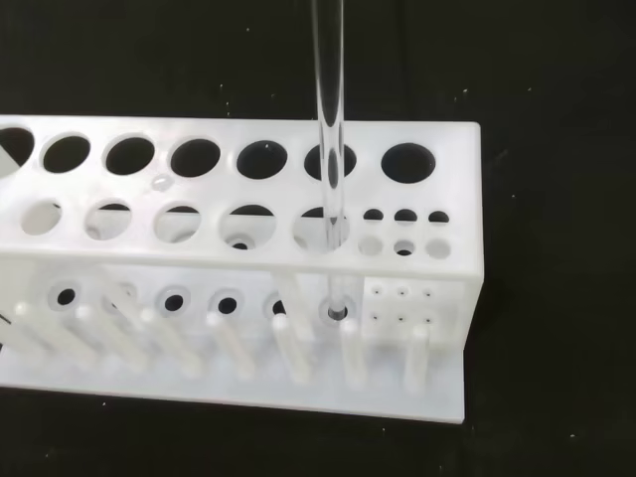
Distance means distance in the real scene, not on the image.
dist point (610, 338) to point (238, 265)? 182 mm
Find the depth of point (248, 335). 301 mm
Quick one: depth of point (212, 201)? 241 mm
Which of point (238, 265) and point (460, 432) is at the greater distance from the camera? point (460, 432)
What depth does the camera see point (610, 338) at? 288 mm
How far apart are point (460, 432) and point (67, 230) in real space, point to point? 189 mm
Would point (429, 407) be more than 200 mm from the camera in this shot? yes
What's the range from the camera to point (67, 230)? 241 mm
